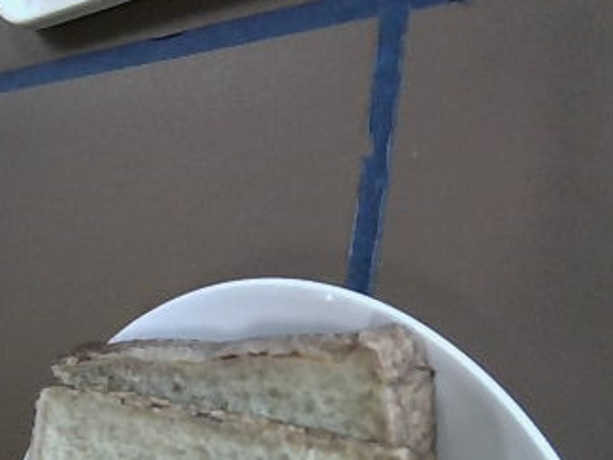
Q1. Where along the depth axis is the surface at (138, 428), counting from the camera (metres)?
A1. ~0.208 m.

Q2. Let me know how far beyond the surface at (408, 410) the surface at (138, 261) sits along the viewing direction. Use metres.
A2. ~0.121 m.

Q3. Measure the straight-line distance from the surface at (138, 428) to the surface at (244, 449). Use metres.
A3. ~0.033 m.

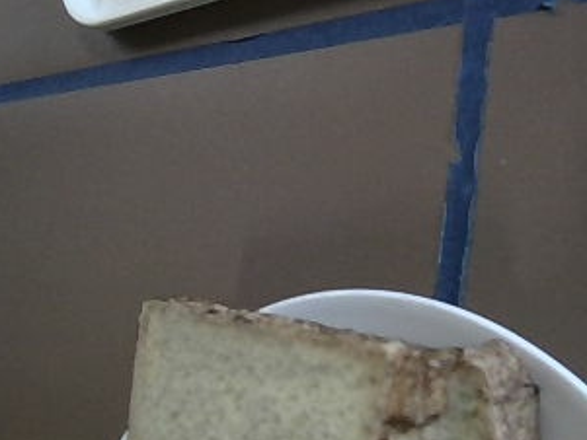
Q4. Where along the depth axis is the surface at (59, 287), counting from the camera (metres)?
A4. ~0.371 m.

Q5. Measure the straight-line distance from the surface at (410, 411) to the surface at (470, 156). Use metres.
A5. ~0.119 m.

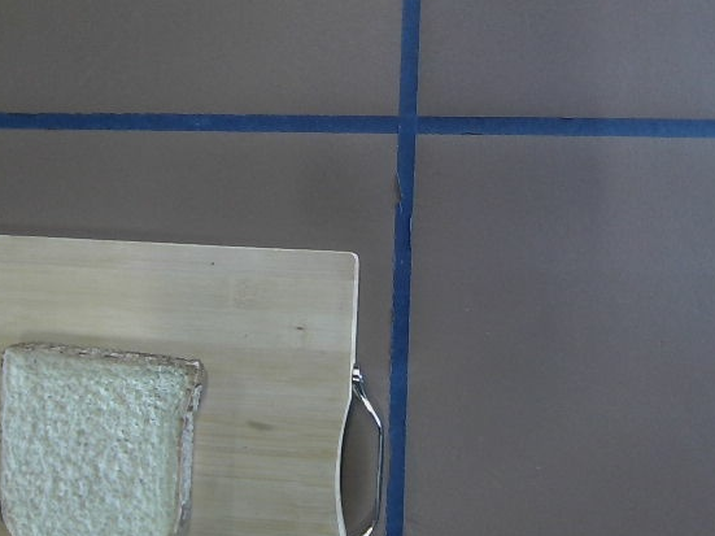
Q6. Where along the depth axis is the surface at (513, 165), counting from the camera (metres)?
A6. ~0.340 m.

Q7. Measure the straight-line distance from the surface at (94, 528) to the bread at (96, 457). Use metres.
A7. ~0.040 m.

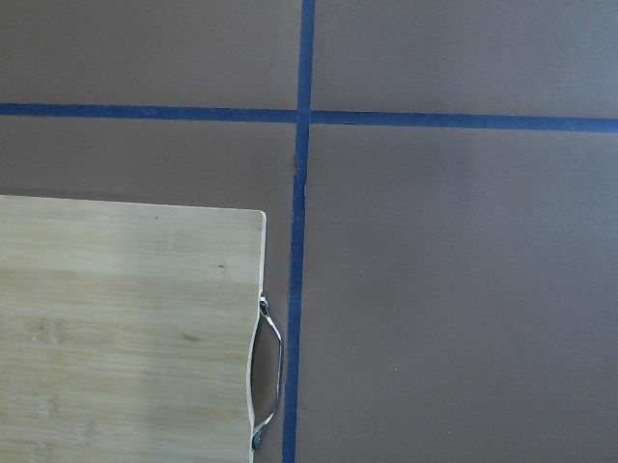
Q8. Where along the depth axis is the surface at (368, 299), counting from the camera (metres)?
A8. ~0.345 m.

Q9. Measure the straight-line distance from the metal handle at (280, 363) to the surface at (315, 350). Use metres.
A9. ~0.029 m.

